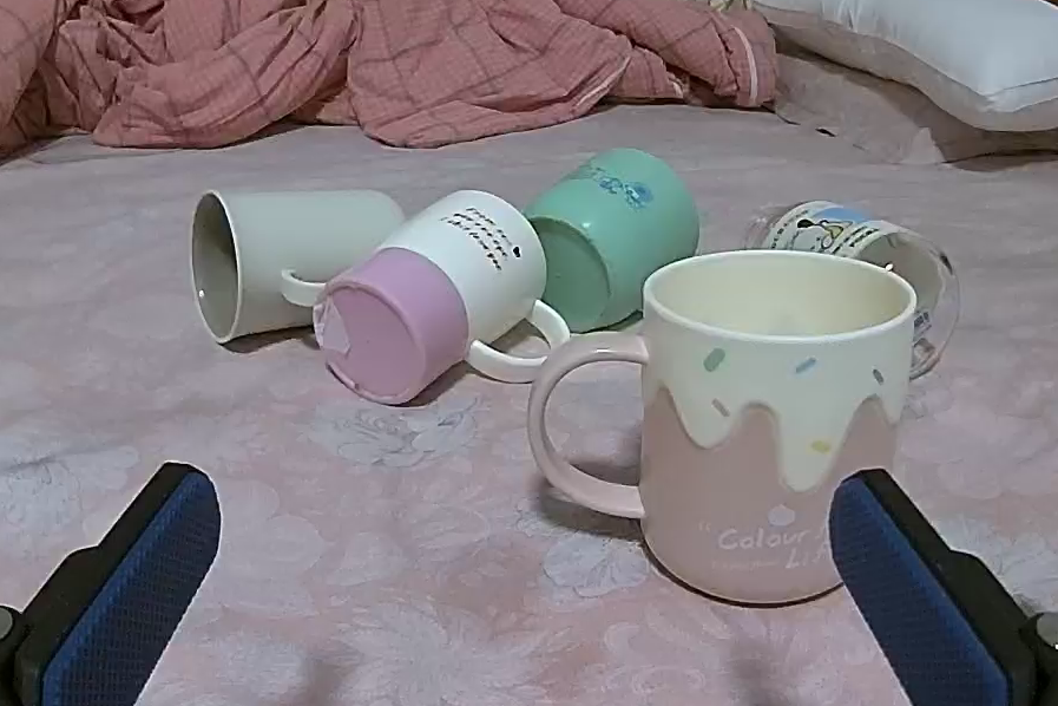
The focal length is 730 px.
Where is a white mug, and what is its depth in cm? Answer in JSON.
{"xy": [276, 259], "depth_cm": 35.2}
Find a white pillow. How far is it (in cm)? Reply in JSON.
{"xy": [960, 46], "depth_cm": 79.4}
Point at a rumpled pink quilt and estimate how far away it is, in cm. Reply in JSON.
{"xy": [288, 52], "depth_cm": 95.1}
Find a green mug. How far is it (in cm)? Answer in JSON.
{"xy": [618, 235], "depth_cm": 38.7}
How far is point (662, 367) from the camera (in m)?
0.20
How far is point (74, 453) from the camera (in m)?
0.26
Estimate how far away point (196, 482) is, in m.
0.10
